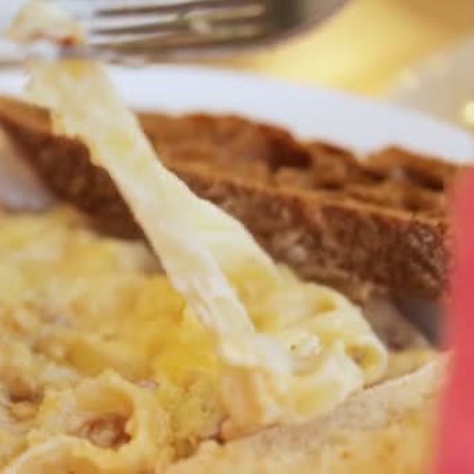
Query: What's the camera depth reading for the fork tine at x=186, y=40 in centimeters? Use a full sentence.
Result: The fork tine at x=186, y=40 lies at roughly 45.6 cm from the camera.
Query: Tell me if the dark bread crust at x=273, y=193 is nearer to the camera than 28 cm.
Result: No.
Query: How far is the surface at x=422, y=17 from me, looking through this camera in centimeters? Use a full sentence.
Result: Seen from the camera, the surface at x=422, y=17 lies at a depth of 65.2 cm.
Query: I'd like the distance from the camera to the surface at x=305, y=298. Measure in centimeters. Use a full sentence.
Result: The surface at x=305, y=298 appears at a camera distance of 42.5 cm.
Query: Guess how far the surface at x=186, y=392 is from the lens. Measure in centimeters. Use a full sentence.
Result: Relative to the camera, the surface at x=186, y=392 sits at a depth of 39.9 cm.
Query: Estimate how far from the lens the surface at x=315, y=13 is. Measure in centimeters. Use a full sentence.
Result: The distance from the camera to the surface at x=315, y=13 is 44.0 cm.
